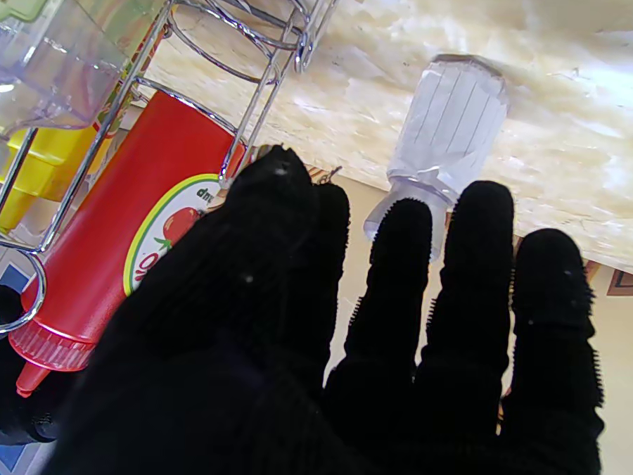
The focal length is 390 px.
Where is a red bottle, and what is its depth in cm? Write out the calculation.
Pixel: (84, 260)
Endpoints: (20, 394), (204, 115)
Size in pixels = √((204 − 20)² + (394 − 115)²) = 334 px
Real size ≈ 15.3 cm
Distance from the camera = focal length × real size ÷ size in pixels = 390 × 15.3 ÷ 334 = 17.9 cm
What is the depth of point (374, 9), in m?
0.166
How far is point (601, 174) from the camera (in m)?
0.216
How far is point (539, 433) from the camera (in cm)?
9.5
